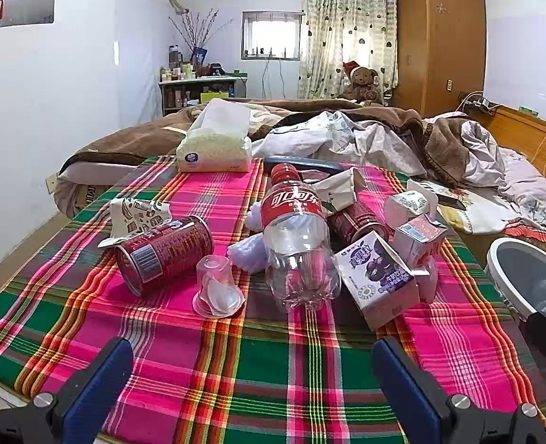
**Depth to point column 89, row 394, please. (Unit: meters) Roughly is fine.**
Approximately 0.06 meters

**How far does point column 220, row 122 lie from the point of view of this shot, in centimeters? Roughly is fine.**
Approximately 50 centimeters

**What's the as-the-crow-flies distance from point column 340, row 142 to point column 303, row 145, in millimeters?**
Approximately 157 millimeters

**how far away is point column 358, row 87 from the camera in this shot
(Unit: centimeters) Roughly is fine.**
Approximately 243 centimeters

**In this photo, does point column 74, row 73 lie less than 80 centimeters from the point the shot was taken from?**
No

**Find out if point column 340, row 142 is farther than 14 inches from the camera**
Yes

